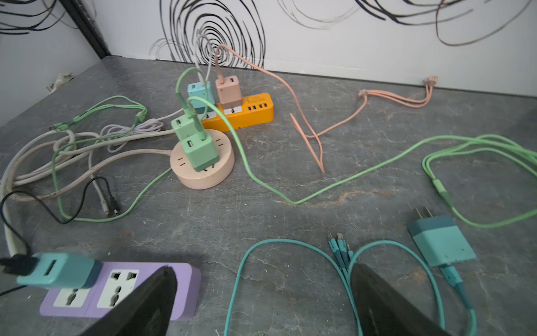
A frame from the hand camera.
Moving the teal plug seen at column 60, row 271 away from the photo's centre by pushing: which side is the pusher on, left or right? right
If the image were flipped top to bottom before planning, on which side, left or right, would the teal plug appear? left
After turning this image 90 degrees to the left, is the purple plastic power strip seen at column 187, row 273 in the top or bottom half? bottom
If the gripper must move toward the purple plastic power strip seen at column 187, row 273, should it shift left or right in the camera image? left
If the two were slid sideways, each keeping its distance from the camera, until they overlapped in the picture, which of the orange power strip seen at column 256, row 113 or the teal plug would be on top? the teal plug
